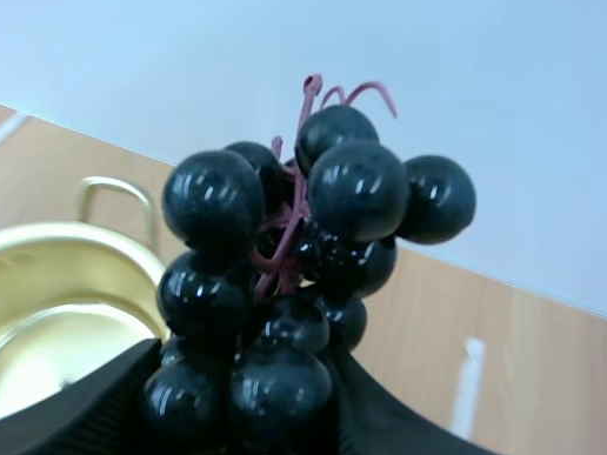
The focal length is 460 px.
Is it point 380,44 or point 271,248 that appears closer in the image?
point 271,248

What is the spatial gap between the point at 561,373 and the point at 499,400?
52mm

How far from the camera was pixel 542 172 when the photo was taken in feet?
0.878

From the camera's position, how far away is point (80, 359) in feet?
0.945

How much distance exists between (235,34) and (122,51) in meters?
0.100

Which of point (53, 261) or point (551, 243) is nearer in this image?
point (53, 261)

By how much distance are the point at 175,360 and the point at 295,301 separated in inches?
1.16

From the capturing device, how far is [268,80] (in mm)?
295

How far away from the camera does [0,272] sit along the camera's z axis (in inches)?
10.62

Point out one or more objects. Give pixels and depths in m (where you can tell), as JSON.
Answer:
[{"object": "grapes", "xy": [289, 290], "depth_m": 0.110}, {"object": "pinkish stem", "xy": [313, 85]}]

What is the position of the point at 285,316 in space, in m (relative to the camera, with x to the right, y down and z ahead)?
(-0.004, 0.020, 0.102)

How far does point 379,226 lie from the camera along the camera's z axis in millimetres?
92

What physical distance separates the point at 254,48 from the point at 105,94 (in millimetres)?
158

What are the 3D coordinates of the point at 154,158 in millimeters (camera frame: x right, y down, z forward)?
(-134, -62, 410)

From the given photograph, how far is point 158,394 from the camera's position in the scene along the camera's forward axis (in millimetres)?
91

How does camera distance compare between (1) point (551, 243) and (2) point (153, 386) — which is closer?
(2) point (153, 386)

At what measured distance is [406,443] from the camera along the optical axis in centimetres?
6.2

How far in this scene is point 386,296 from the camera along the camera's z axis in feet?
1.112
